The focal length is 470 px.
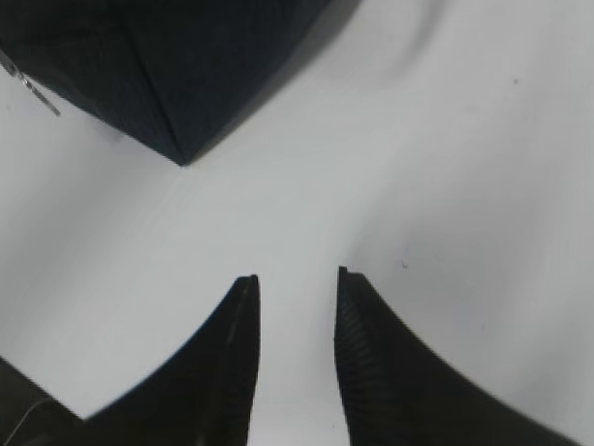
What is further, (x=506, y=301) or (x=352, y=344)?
(x=506, y=301)

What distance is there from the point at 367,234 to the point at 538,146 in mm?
106

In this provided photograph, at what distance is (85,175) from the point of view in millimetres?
278

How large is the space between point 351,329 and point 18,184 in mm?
255

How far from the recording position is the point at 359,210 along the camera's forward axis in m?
0.257

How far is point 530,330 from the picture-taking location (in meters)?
0.229

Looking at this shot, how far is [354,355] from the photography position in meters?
0.097

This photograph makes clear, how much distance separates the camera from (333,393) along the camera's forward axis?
22.8cm

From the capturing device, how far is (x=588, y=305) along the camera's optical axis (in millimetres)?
230

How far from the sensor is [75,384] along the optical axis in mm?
240

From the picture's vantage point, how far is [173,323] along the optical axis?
0.246m

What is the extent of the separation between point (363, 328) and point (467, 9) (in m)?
0.270

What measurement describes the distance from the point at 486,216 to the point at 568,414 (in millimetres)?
97

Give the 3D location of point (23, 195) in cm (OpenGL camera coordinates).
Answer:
(-15.7, 1.6, -27.8)

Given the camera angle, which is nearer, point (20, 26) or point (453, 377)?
point (453, 377)

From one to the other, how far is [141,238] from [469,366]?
0.590 ft

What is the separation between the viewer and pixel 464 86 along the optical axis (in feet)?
0.904

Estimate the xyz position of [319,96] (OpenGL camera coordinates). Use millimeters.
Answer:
(13, 76, -283)

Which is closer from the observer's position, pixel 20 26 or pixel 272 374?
pixel 20 26

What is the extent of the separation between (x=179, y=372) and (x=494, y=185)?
0.726ft

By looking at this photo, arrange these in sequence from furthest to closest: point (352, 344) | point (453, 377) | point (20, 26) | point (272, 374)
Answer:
1. point (272, 374)
2. point (20, 26)
3. point (352, 344)
4. point (453, 377)

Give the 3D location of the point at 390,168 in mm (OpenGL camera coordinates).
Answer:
(52, 31, -264)

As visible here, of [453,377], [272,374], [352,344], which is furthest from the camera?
[272,374]
